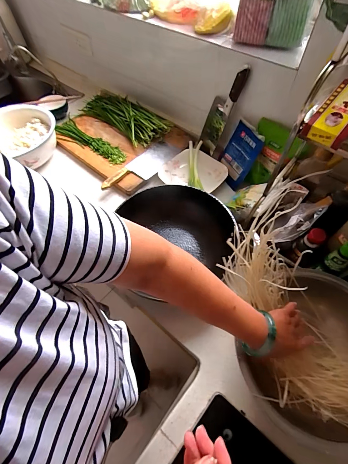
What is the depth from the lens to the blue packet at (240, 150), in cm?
76.6
